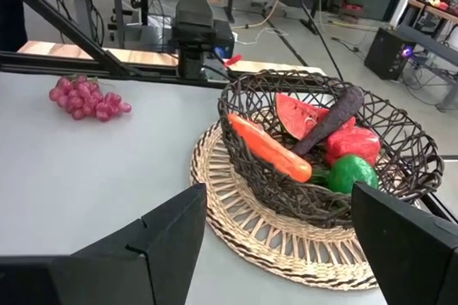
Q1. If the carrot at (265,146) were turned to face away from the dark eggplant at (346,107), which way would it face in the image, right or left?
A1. left

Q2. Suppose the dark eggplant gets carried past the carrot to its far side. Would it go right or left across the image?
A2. left

